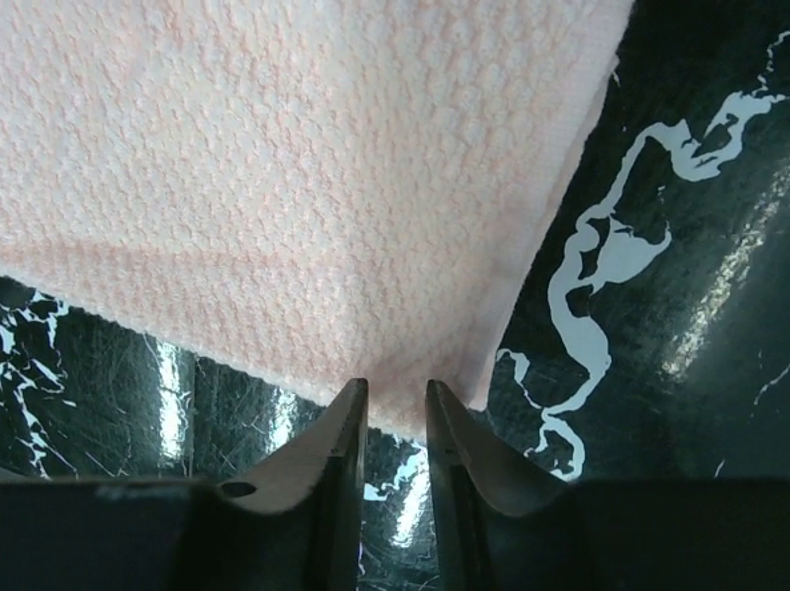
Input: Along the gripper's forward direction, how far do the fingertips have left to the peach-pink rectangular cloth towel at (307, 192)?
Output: About 3.2 centimeters.
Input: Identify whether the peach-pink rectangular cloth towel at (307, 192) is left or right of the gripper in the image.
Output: Left.
